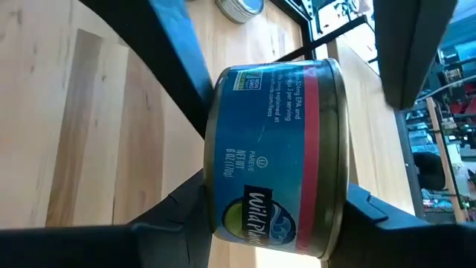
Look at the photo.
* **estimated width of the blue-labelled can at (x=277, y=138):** 4.4 cm
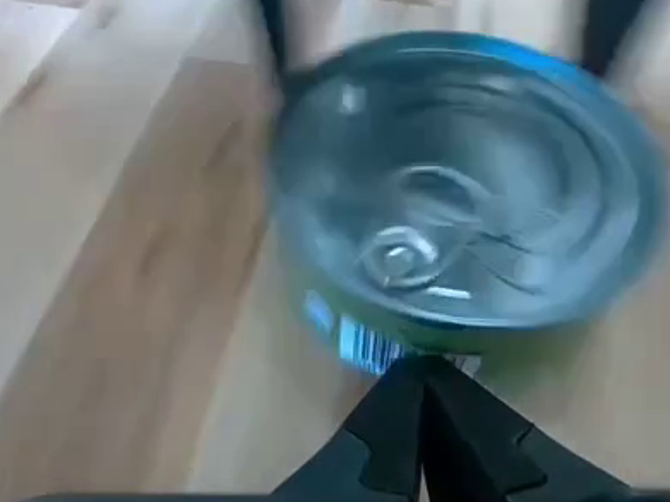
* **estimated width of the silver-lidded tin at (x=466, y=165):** 8.2 cm
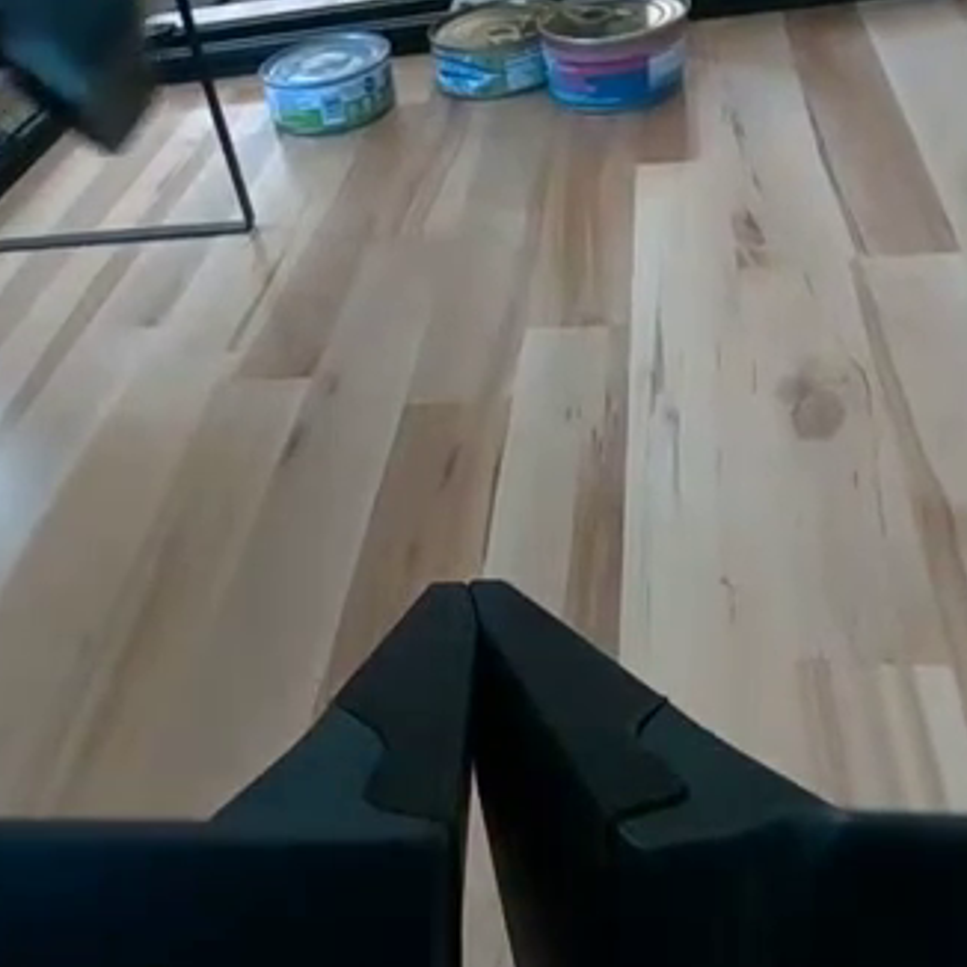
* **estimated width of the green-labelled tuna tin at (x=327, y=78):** 8.1 cm
